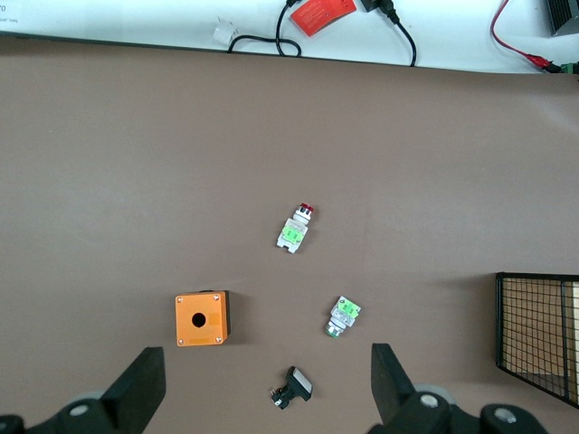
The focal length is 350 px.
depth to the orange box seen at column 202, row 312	538 mm
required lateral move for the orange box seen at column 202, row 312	left
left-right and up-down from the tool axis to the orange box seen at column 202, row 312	129 mm to the left / 111 mm down
